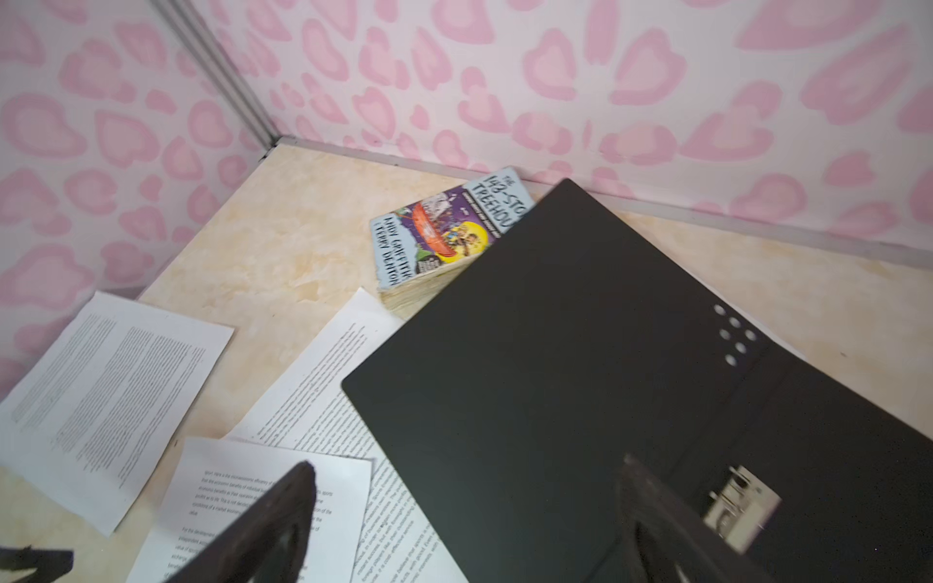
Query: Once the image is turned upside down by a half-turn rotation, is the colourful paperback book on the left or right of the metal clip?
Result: right
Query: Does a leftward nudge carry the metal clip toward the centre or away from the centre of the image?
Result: toward the centre
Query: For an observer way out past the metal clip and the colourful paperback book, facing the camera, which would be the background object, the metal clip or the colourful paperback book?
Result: the metal clip
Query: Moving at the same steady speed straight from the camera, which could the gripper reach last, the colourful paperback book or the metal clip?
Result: the colourful paperback book
